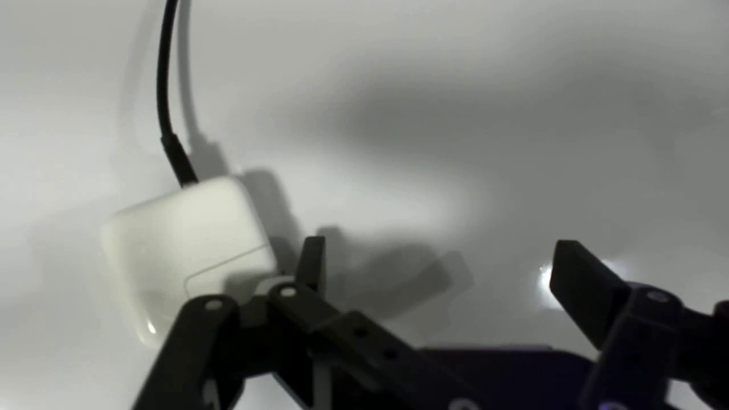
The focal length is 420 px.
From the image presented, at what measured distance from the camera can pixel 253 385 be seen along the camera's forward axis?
0.15 metres

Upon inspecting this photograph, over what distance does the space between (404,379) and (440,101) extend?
0.15 meters

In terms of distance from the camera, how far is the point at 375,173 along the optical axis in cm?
18.0

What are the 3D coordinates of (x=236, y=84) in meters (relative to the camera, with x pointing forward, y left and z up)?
(0.167, 0.052, 0.049)

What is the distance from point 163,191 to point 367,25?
0.11 metres

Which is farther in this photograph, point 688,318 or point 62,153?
point 62,153

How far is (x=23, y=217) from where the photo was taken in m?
0.14

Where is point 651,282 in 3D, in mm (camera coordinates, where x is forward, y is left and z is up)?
(222, -151, -40)

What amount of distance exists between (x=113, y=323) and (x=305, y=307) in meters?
0.08

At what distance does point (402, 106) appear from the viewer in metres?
0.19

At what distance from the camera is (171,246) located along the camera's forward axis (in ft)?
0.42

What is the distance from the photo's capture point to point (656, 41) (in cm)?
24.8

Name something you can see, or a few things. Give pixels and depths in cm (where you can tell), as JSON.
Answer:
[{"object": "plug", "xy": [188, 233], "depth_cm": 12.9}, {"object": "cable", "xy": [162, 74]}]

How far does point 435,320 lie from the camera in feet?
0.59

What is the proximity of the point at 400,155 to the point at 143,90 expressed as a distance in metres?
0.10

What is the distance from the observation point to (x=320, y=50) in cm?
18.0

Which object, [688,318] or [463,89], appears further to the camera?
[463,89]

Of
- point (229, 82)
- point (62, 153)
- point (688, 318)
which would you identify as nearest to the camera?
point (688, 318)
